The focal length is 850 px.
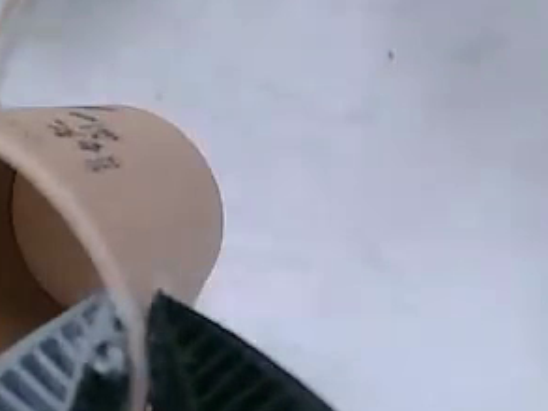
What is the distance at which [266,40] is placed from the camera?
0.860 ft

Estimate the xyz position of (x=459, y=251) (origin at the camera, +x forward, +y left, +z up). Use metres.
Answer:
(0.256, -0.053, -0.013)

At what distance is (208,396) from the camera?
0.11m

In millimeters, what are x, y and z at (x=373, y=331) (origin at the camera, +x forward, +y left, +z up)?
(261, -29, -37)

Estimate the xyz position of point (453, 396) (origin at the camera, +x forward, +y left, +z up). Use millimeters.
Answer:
(258, -51, -55)

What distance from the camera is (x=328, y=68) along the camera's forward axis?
25.9 centimetres

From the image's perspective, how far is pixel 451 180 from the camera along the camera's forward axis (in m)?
0.26

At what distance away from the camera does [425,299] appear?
0.26m

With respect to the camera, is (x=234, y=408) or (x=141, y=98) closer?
(x=234, y=408)

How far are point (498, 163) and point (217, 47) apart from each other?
0.09 m

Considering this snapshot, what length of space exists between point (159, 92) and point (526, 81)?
109mm

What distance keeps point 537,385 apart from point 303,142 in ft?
0.31

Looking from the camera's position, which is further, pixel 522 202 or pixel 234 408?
pixel 522 202

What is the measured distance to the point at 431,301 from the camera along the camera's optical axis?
257 millimetres

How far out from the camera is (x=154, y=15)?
269mm

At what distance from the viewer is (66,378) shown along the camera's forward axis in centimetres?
11.0

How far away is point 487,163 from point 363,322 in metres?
0.06

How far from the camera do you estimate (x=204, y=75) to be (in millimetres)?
266

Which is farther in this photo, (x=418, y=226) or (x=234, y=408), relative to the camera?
(x=418, y=226)

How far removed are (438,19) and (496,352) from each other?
97mm

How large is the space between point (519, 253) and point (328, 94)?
71 mm
